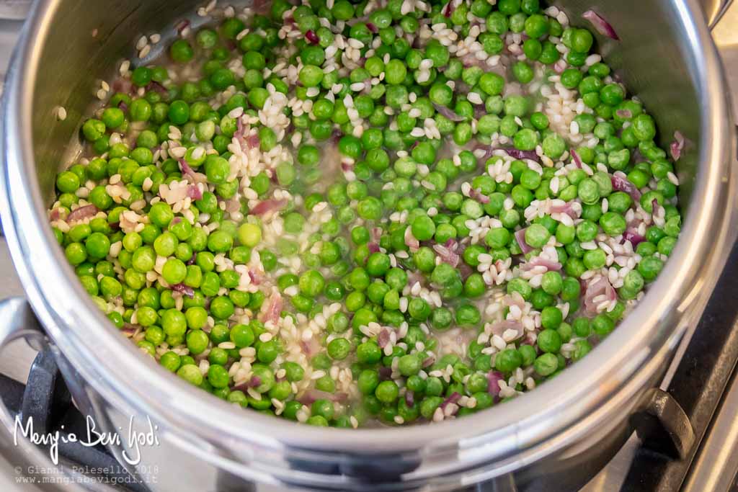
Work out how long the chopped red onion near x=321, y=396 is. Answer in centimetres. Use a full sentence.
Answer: The estimate for the length of the chopped red onion near x=321, y=396 is 2 centimeters.
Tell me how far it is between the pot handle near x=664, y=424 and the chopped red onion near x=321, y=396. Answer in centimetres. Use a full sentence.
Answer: The estimated distance from the chopped red onion near x=321, y=396 to the pot handle near x=664, y=424 is 13 centimeters.
